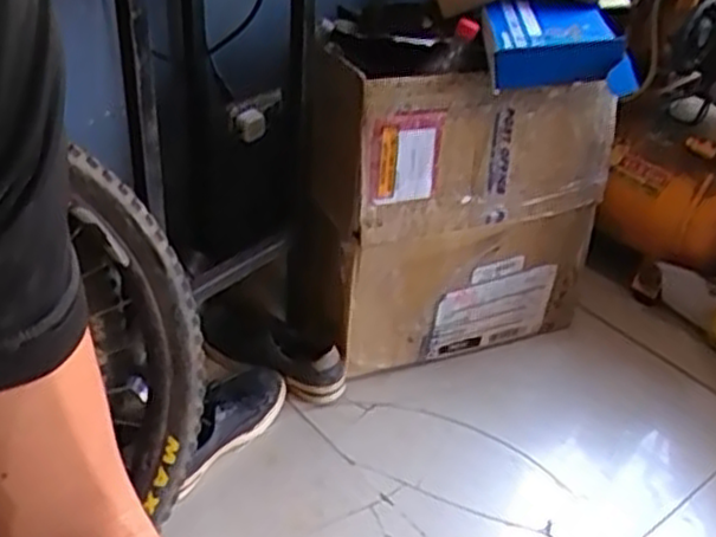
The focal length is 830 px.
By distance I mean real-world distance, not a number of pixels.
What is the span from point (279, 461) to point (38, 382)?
0.980 metres

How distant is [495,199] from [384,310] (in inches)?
9.28

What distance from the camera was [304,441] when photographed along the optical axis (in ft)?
4.120

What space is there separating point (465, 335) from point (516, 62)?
19.45 inches

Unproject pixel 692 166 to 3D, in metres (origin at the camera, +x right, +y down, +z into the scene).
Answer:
(0.529, -0.162, 1.347)

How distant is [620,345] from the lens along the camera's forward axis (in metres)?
1.485

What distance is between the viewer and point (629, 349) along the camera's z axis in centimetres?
147.5

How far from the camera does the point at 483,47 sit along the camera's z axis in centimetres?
115.7

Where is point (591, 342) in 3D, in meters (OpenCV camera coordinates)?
(0.415, 0.132, 1.510)

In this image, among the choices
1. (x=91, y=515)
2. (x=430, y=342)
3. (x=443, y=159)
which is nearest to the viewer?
(x=91, y=515)

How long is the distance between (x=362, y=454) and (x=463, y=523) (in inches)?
6.97

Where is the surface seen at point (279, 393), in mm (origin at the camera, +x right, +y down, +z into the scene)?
(-120, 192, 1279)

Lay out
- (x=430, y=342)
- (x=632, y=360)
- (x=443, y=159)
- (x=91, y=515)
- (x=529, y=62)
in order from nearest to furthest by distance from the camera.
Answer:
(x=91, y=515) < (x=529, y=62) < (x=443, y=159) < (x=430, y=342) < (x=632, y=360)

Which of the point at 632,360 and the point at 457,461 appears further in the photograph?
the point at 632,360

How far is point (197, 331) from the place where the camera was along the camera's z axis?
99.3cm

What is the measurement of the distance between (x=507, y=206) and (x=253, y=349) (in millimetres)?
454

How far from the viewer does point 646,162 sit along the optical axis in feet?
4.602

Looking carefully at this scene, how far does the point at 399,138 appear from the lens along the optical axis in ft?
3.734

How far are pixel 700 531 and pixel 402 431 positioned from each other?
1.421ft

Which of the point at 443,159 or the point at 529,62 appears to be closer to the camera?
the point at 529,62

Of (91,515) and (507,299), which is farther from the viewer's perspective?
(507,299)

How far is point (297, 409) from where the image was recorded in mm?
1294

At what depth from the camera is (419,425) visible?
1.288 metres
